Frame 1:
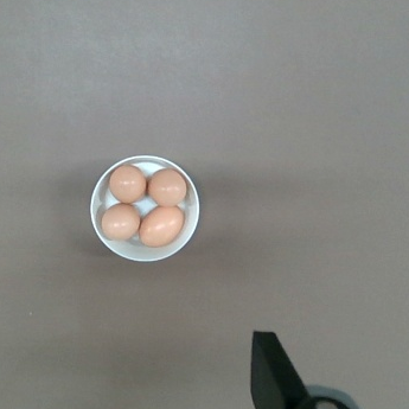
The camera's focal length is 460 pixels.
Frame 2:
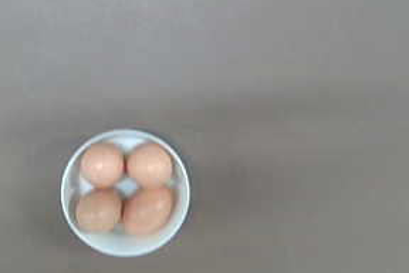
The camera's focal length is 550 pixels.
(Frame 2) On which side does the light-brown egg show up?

Left

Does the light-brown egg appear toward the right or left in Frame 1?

Left

